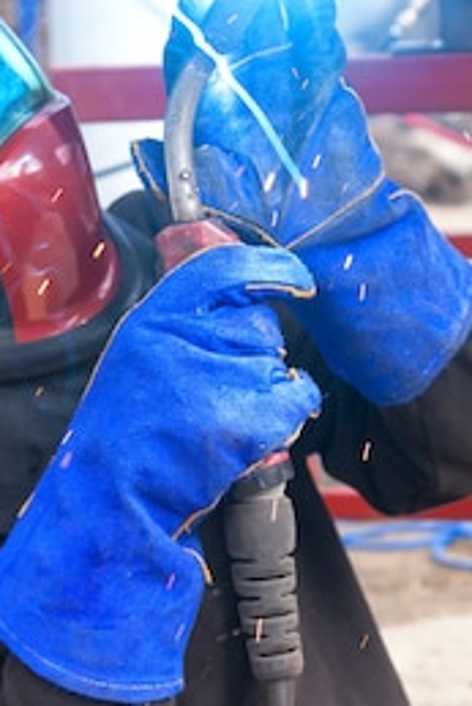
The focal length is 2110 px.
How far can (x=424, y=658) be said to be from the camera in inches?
162

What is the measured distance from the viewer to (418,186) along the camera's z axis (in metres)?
13.3

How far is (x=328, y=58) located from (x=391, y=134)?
1210 cm

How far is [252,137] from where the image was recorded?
1746 millimetres

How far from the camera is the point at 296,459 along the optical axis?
2081mm

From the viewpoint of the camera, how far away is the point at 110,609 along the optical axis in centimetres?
162

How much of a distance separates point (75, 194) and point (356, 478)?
1.39 feet

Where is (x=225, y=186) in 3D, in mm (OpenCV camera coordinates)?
(-9, -135, 1721)

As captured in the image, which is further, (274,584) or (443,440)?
(443,440)

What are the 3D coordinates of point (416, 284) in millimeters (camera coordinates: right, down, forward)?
(156, -59, 1839)

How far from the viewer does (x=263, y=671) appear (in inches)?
61.1

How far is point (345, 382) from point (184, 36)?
415 millimetres

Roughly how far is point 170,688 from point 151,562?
0.34 ft

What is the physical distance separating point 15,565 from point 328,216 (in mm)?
406

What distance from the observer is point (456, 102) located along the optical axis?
112 inches

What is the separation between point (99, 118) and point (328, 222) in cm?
123

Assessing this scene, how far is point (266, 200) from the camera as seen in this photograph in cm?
176

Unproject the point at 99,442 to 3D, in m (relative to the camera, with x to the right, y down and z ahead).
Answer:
(-0.11, 0.07, 1.62)

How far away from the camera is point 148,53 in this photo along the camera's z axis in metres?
6.99
